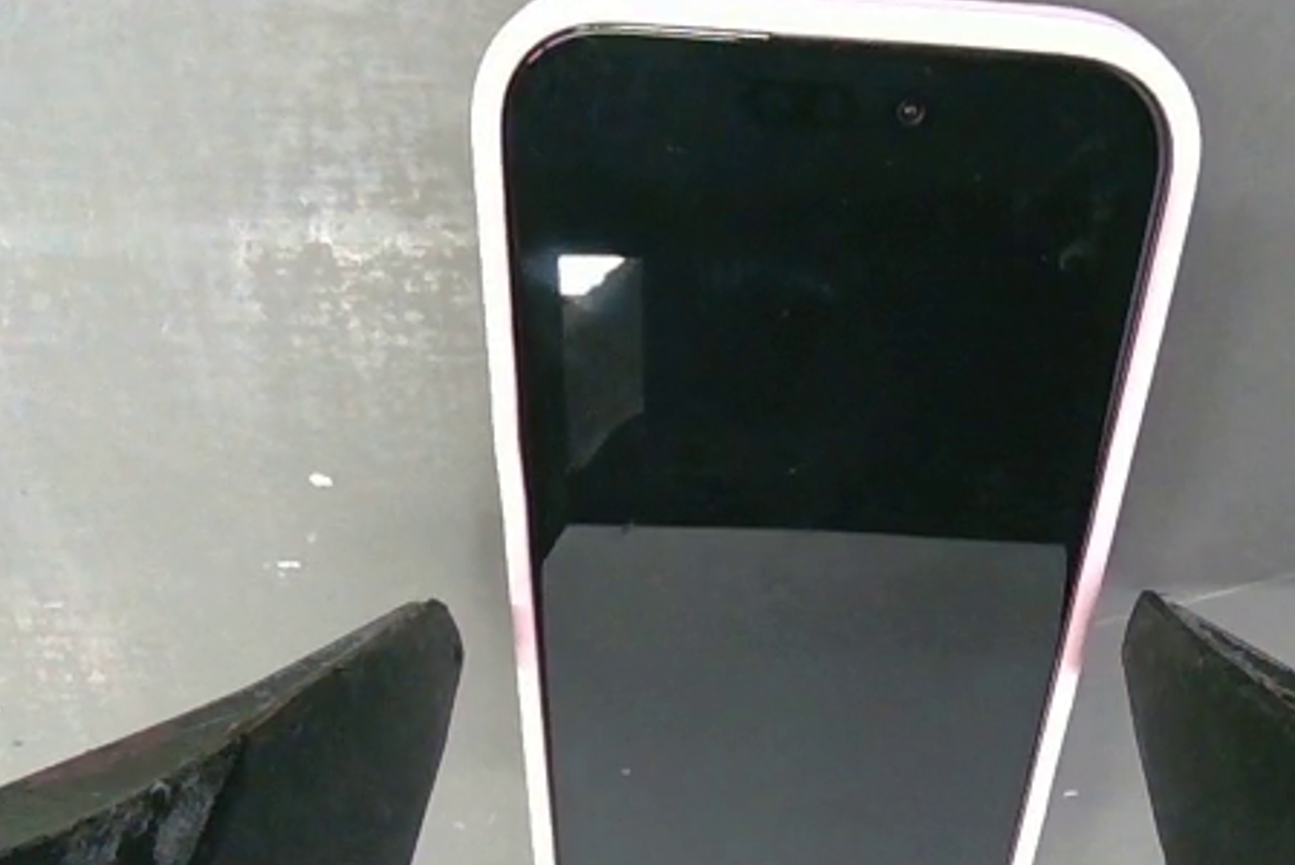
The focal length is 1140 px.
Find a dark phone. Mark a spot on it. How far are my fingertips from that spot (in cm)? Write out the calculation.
Where the fingertips would meet: pixel (789, 629), depth ≈ 14.9 cm
Dark phone: pixel (828, 276), depth ≈ 12.5 cm
Ahead = object depth - fingertip depth = 12.5 - 14.9 = -2.4 cm
Right of the fingertips ≈ 0.5 cm
Down from the fingertips ≈ -4.2 cm
Distance = √(ahead² + right² + down²) = √((-2.4)² + 0.5² + (-4.2)²) = 4.9 cm
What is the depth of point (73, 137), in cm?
12.7
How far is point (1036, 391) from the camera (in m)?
0.13
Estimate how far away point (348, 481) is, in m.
0.15
